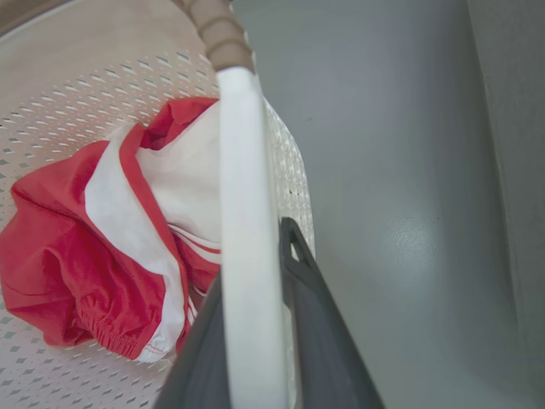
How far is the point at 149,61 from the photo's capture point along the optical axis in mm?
129

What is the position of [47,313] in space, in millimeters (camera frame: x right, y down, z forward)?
(-152, 74, 177)

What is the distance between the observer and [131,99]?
0.157 metres

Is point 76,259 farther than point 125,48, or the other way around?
point 76,259

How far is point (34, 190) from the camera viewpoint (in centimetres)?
16.8

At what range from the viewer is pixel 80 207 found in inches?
5.96

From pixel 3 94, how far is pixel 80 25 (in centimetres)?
7.8

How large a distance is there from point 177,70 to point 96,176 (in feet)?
0.235

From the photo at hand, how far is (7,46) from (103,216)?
85mm

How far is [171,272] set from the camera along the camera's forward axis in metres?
0.165

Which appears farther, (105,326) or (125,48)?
(105,326)

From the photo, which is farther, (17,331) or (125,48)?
(17,331)

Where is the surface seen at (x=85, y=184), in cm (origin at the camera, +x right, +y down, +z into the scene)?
(-11.0, -1.2, 15.6)

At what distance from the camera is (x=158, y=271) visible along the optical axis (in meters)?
0.165

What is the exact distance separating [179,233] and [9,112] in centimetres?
12.4

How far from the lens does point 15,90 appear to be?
135 mm

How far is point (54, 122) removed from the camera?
0.171 m

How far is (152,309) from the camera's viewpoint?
0.579 ft

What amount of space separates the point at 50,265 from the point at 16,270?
0.025 meters

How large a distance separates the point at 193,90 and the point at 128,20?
5.0 centimetres

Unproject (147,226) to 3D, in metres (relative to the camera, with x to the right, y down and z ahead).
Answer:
(-0.068, 0.012, 0.148)
